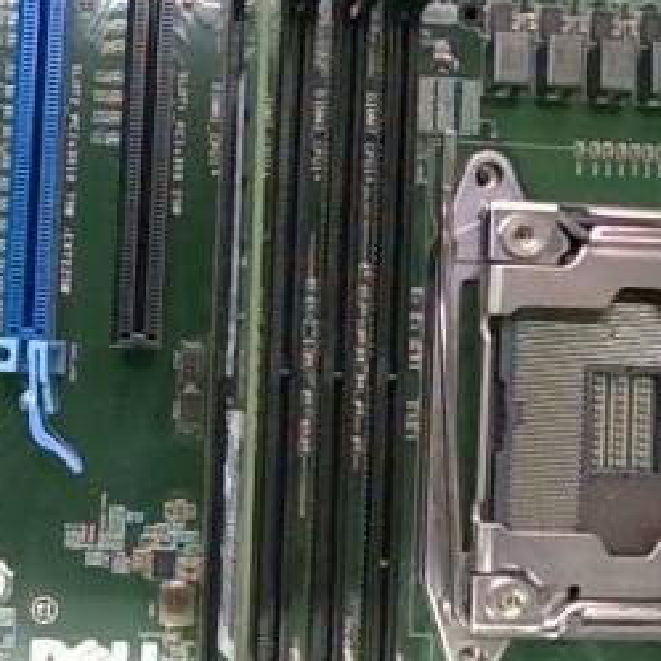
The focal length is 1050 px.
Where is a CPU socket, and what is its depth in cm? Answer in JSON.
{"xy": [627, 481], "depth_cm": 20.3}
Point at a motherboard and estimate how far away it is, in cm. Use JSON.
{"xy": [338, 203], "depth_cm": 20.4}
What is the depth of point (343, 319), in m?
0.203
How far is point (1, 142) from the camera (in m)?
0.203
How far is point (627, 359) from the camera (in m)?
0.204
